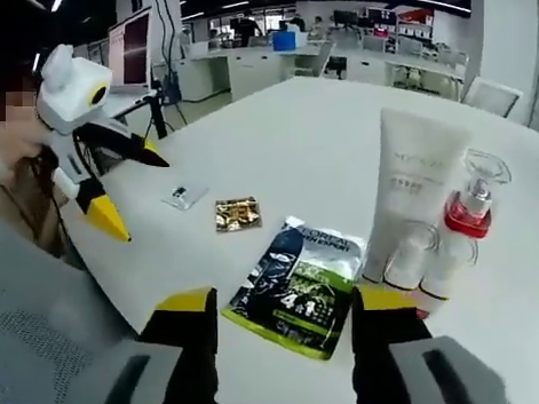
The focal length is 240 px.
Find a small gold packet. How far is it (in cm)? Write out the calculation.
Pixel: (236, 215)
Opposite edges: (216, 217), (259, 212)
Span in the image = √((259 − 216)² + (217 − 212)²) = 43 px
Actual span ≈ 6.4 cm
Distance from the camera = focal length × actual span / span in the image = 240 × 6.4 / 43 = 35.7 cm
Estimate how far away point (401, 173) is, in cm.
14.2
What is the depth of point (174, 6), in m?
3.153
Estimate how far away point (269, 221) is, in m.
0.326
